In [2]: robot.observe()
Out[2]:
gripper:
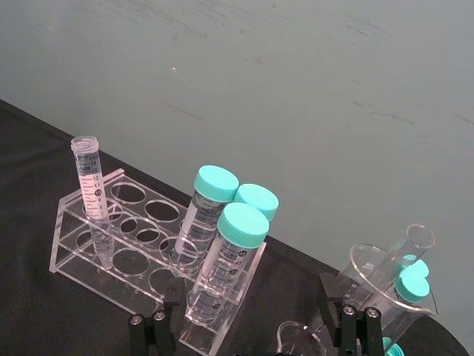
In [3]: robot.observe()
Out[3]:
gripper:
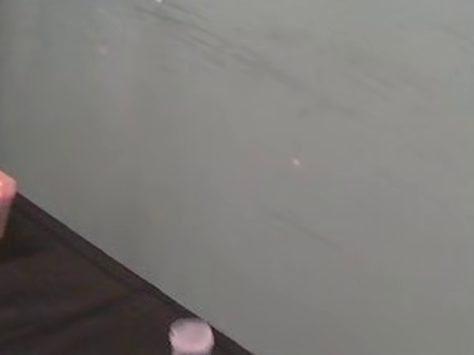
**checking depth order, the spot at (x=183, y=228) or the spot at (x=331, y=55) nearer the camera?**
the spot at (x=331, y=55)

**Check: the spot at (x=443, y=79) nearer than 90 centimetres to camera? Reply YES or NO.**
YES

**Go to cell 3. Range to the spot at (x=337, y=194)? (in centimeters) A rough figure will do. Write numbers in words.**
seventy-seven centimetres

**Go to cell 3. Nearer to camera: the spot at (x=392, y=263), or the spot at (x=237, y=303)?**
the spot at (x=392, y=263)

